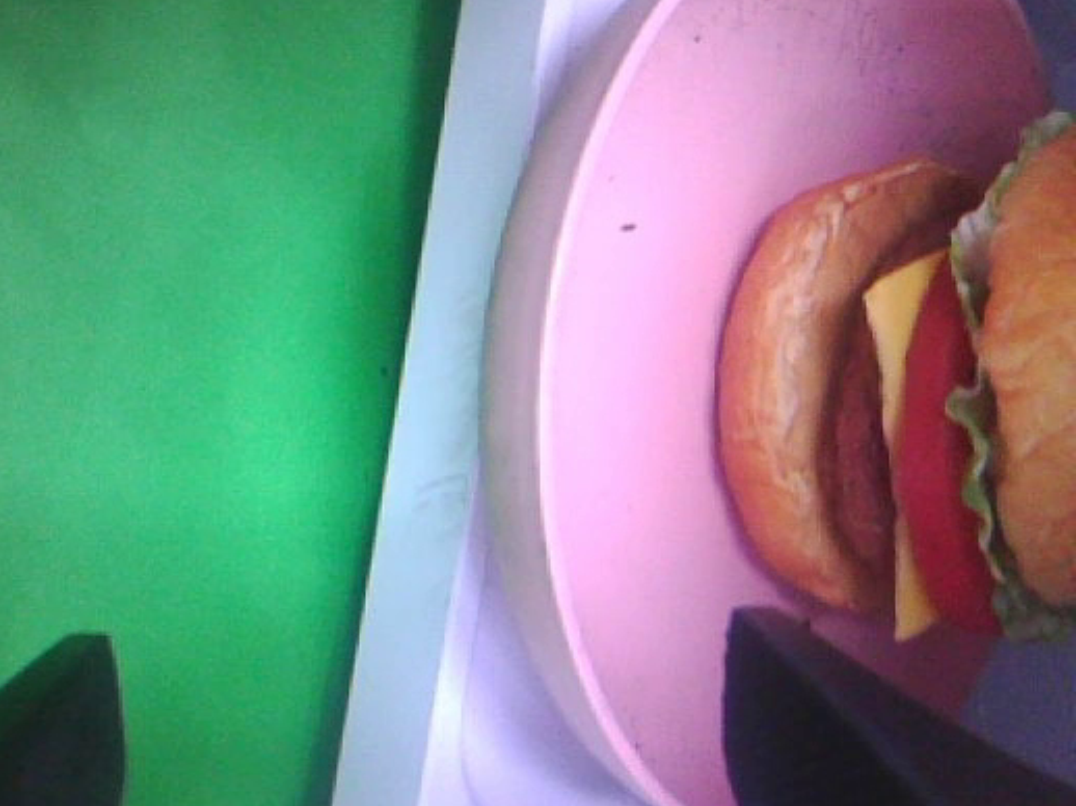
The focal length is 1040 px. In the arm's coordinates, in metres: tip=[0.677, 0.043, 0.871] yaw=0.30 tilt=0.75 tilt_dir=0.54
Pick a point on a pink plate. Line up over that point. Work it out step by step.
Pink plate: at (746, 84)
Where the gripper would land: (28, 503)
Error right in the image ≈ 0.134 m
Error up in the image ≈ 0.080 m
Image right, in the arm's axes = (cos(yaw), sin(yaw)) = (cos(0.30), sin(0.30)) = (0.955, 0.296)
Image up, in the arm's axes = (-sin(yaw), cos(yaw)) = (-0.296, 0.955)
Move = error right · image right + error up · image up = 0.134 · (0.955, 0.296) + 0.080 · (-0.296, 0.955) = (0.104, 0.116) m
Target = tip + move = (0.677, 0.043) + (0.104, 0.116) = (0.781, 0.159) m
Length of the move = √(0.104² + 0.116²) = 0.156 m
Lined up before the move (within 0.02 m)? 0.156 ≥ 0.02, so no
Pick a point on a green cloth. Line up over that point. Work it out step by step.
Green cloth: at (86, 215)
Where the gripper would land: (28, 503)
Error right in the image ≈ 0.016 m
Error up in the image ≈ 0.053 m
Image right, in the arm's axes = (cos(yaw), sin(yaw)) = (cos(0.30), sin(0.30)) = (0.955, 0.296)
Image up, in the arm's axes = (-sin(yaw), cos(yaw)) = (-0.296, 0.955)
Move = error right · image right + error up · image up = 0.016 · (0.955, 0.296) + 0.053 · (-0.296, 0.955) = (0.000, 0.055) m
Target = tip + move = (0.677, 0.043) + (0.000, 0.055) = (0.677, 0.098) m
Length of the move = √(0.000² + 0.055²) = 0.055 m
Lined up before the move (within 0.02 m)? 0.055 ≥ 0.02, so no
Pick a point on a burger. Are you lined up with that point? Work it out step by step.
Burger: at (898, 366)
Where the gripper would land: (28, 503)
Error right in the image ≈ 0.127 m
Error up in the image ≈ 0.026 m
Image right, in the arm's axes = (cos(yaw), sin(yaw)) = (cos(0.30), sin(0.30)) = (0.955, 0.296)
Image up, in the arm's axes = (-sin(yaw), cos(yaw)) = (-0.296, 0.955)
Move = error right · image right + error up · image up = 0.127 · (0.955, 0.296) + 0.026 · (-0.296, 0.955) = (0.114, 0.062) m
Target = tip + move = (0.677, 0.043) + (0.114, 0.062) = (0.791, 0.105) m
Length of the move = √(0.114² + 0.062²) = 0.130 m
Lined up (within 0.02 m)? 0.130 ≥ 0.02, so no
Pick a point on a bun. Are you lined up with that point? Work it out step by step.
Bun: at (838, 235)
Where the gripper would land: (28, 503)
Error right in the image ≈ 0.140 m
Error up in the image ≈ 0.049 m
Image right, in the arm's axes = (cos(yaw), sin(yaw)) = (cos(0.30), sin(0.30)) = (0.955, 0.296)
Image up, in the arm's axes = (-sin(yaw), cos(yaw)) = (-0.296, 0.955)
Move = error right · image right + error up · image up = 0.140 · (0.955, 0.296) + 0.049 · (-0.296, 0.955) = (0.119, 0.088) m
Target = tip + move = (0.677, 0.043) + (0.119, 0.088) = (0.796, 0.131) m
Length of the move = √(0.119² + 0.088²) = 0.148 m
Lined up (within 0.02 m)? 0.148 ≥ 0.02, so no
